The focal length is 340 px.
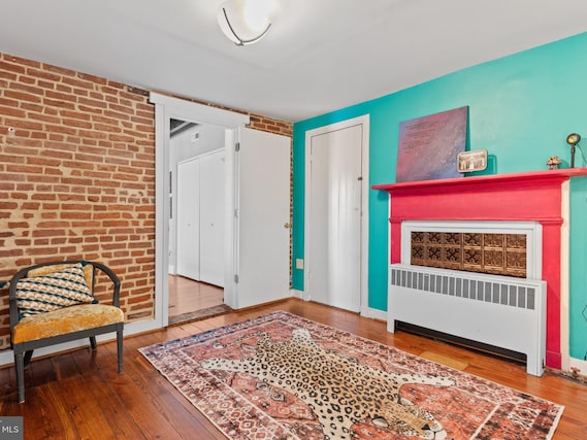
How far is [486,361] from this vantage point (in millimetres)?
2680

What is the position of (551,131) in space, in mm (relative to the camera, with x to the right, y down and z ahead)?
(1922, -663, 2608)

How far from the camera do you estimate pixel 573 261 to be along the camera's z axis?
99.2 inches

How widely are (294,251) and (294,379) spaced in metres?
2.41

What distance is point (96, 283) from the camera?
9.71ft

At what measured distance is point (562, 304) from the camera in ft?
8.26

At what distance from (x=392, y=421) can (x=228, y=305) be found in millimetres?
2587

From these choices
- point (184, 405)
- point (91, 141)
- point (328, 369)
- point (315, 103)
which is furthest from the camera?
point (315, 103)

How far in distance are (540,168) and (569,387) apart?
1.54 metres

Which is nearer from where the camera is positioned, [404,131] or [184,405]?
[184,405]

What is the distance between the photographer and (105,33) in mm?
2298

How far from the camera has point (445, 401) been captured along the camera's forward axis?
2113 mm

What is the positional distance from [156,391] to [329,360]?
126 cm

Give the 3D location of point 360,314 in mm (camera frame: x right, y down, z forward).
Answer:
(743, 1058, 3818)

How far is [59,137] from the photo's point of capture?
2.76 metres

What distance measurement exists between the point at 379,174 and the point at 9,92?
3.34 metres

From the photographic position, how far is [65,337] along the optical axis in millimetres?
2230

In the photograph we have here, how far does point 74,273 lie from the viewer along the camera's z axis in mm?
2585

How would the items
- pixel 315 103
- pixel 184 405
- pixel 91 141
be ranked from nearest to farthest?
pixel 184 405 < pixel 91 141 < pixel 315 103

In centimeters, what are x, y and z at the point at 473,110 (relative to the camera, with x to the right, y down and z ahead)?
(155, -95, 300)

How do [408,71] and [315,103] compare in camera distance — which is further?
[315,103]

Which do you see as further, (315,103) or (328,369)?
(315,103)

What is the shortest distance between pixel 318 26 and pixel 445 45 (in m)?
1.02
